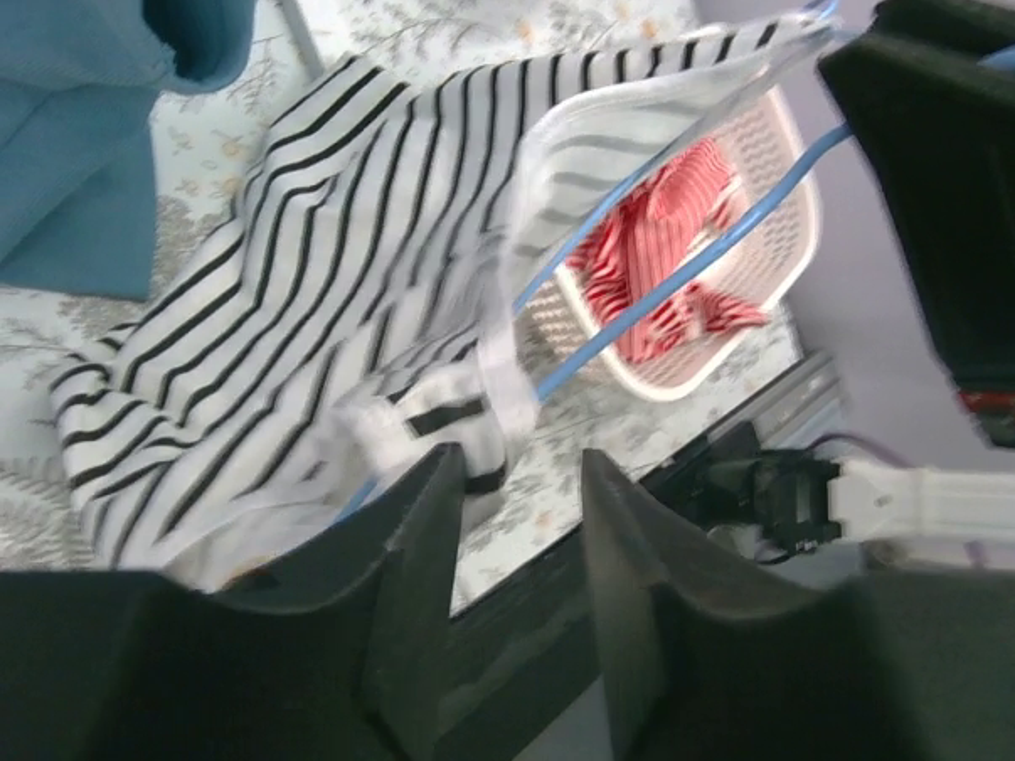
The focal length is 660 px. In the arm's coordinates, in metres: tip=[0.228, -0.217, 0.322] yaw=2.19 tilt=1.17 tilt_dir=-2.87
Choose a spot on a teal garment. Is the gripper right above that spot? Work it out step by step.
Teal garment: at (95, 41)
Going straight down, the gripper lands at: (202, 476)
Gap right in the picture ~ -0.084 m
Gap up in the picture ~ 0.152 m
Picture right, in the arm's axes = (cos(yaw), sin(yaw)) = (cos(2.19), sin(2.19)) = (-0.580, 0.814)
Picture up, in the arm's axes = (-sin(yaw), cos(yaw)) = (-0.814, -0.580)
Move = gap right * picture right + gap up * picture up = -0.084 * (-0.580, 0.814) + 0.152 * (-0.814, -0.580) = (-0.075, -0.157) m
Goal = tip + move = (0.228, -0.217) + (-0.075, -0.157) = (0.153, -0.374) m
Distance to move = sqrt((-0.075)**2 + (-0.157)**2) = 0.174 m
Lined up (within 0.02 m)? 0.174 >= 0.02, so no
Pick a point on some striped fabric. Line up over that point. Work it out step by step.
Striped fabric: at (260, 383)
Going straight down, the gripper lands at: (202, 476)
Gap right in the picture ~ 0.014 m
Gap up in the picture ~ 0.051 m
Picture right, in the arm's axes = (cos(yaw), sin(yaw)) = (cos(2.19), sin(2.19)) = (-0.580, 0.814)
Picture up, in the arm's axes = (-sin(yaw), cos(yaw)) = (-0.814, -0.580)
Move = gap right * picture right + gap up * picture up = 0.014 * (-0.580, 0.814) + 0.051 * (-0.814, -0.580) = (-0.050, -0.018) m
Goal = tip + move = (0.228, -0.217) + (-0.050, -0.018) = (0.178, -0.235) m
Distance to move = sqrt((-0.050)**2 + (-0.018)**2) = 0.053 m
Lined up to begin with (within 0.02 m)? 0.053 >= 0.02, so no
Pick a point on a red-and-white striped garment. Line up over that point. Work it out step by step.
Red-and-white striped garment: at (637, 246)
Going straight down, the gripper lands at: (202, 476)
Gap right in the picture ~ 0.297 m
Gap up in the picture ~ 0.191 m
Picture right, in the arm's axes = (cos(yaw), sin(yaw)) = (cos(2.19), sin(2.19)) = (-0.580, 0.814)
Picture up, in the arm's axes = (-sin(yaw), cos(yaw)) = (-0.814, -0.580)
Move = gap right * picture right + gap up * picture up = 0.297 * (-0.580, 0.814) + 0.191 * (-0.814, -0.580) = (-0.328, 0.131) m
Goal = tip + move = (0.228, -0.217) + (-0.328, 0.131) = (-0.100, -0.086) m
Distance to move = sqrt((-0.328)**2 + 0.131**2) = 0.353 m
Lined up to begin with (within 0.02 m)? 0.353 >= 0.02, so no
